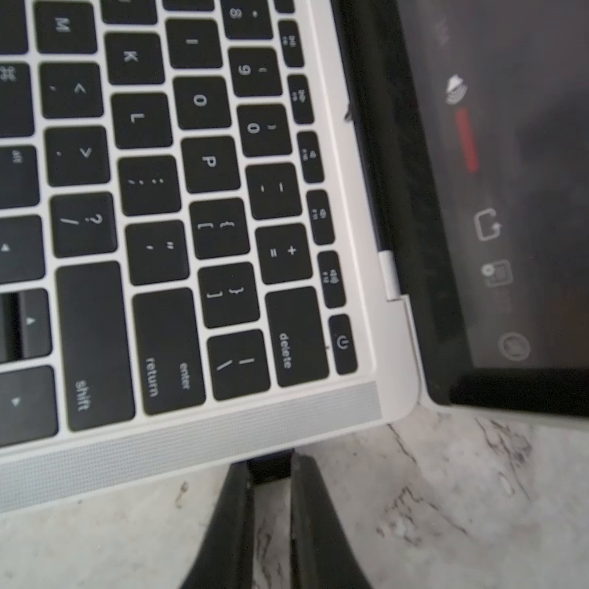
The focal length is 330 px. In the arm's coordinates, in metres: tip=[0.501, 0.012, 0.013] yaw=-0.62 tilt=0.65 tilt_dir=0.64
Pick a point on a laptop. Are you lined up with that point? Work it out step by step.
Laptop: pixel (168, 234)
Going straight down, the gripper lands at: (264, 477)
Error right in the image: about -0.030 m
Error up in the image: about 0.065 m
Image right, in the arm's axes = (cos(yaw), sin(yaw)) = (cos(-0.62), sin(-0.62)) = (0.814, -0.581)
Image up, in the arm's axes = (-sin(yaw), cos(yaw)) = (0.581, 0.814)
Move = error right * image right + error up * image up = -0.030 * (0.814, -0.581) + 0.065 * (0.581, 0.814) = (0.013, 0.070) m
Target = tip + move = (0.501, 0.012) + (0.013, 0.070) = (0.514, 0.082) m
Distance to move = sqrt(0.013^2 + 0.070^2) = 0.071 m
Lined up (within 0.02 m)? 0.071 >= 0.02, so no
